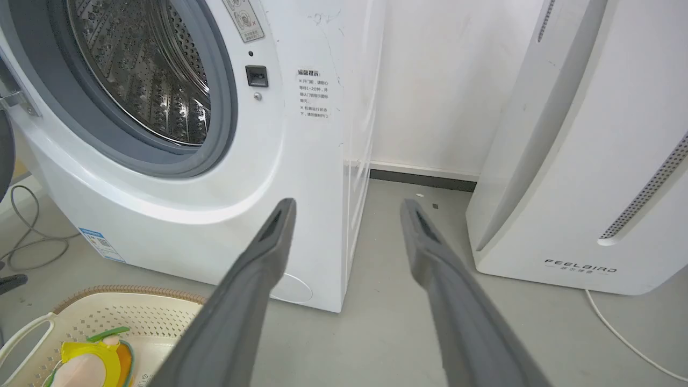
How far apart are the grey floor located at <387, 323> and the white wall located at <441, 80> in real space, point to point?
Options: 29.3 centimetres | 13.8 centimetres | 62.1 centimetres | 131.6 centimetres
62.1 centimetres
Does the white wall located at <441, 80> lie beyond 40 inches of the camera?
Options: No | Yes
No
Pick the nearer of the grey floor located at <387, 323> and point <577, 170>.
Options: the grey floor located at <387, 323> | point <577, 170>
point <577, 170>
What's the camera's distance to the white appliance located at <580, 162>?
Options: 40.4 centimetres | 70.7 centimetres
40.4 centimetres
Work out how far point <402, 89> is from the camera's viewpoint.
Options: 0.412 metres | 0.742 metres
0.742 metres
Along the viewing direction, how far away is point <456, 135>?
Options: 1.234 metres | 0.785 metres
0.785 metres
